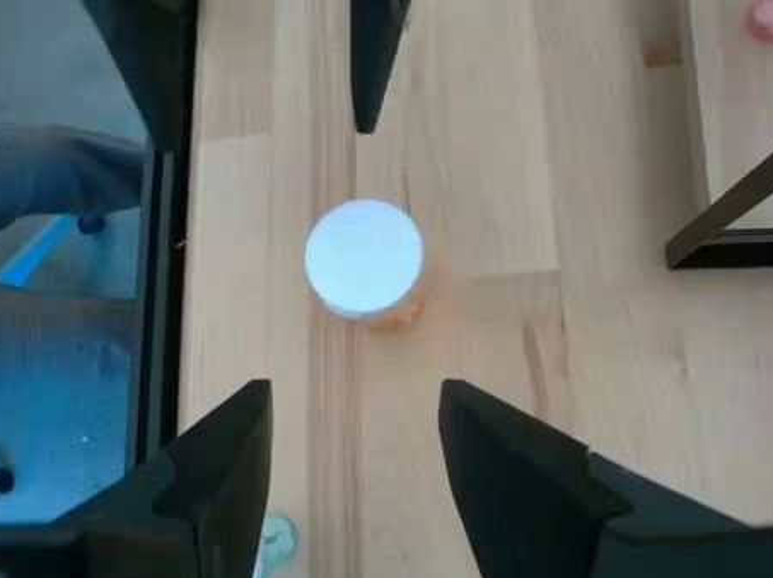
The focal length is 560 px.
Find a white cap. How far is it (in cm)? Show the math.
Pixel: (362, 253)
Endpoints: (311, 283), (416, 231)
Size in pixels = √((416 − 311)² + (283 − 231)²) = 117 px
Real size ≈ 4.5 cm
Distance = focal length × real size ÷ size in pixels = 560 × 4.5 ÷ 117 = 21.5 cm
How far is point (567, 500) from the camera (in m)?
0.067
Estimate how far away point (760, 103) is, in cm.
20.4
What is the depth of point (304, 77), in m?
0.309
